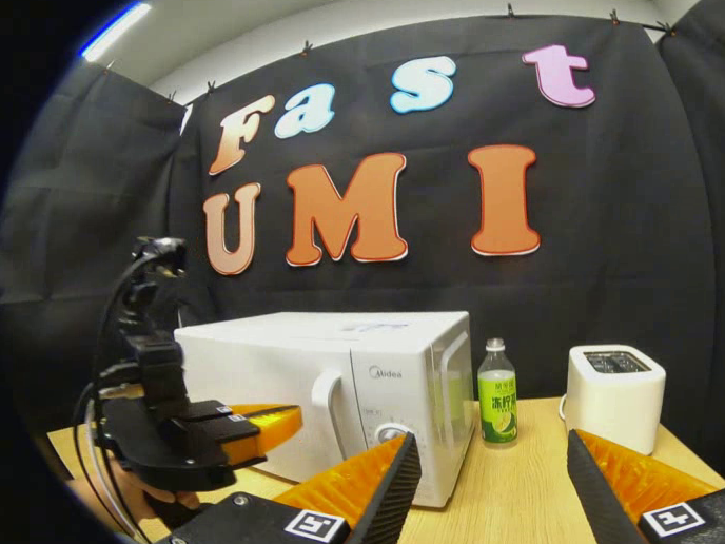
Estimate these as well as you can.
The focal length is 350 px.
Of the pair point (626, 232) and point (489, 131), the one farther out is point (489, 131).
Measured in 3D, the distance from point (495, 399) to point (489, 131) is 64.8 cm.
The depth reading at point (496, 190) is 67.2 cm.
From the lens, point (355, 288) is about 80.7 cm away.
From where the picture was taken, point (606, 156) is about 56.7 cm away.
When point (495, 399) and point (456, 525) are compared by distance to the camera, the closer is point (456, 525).
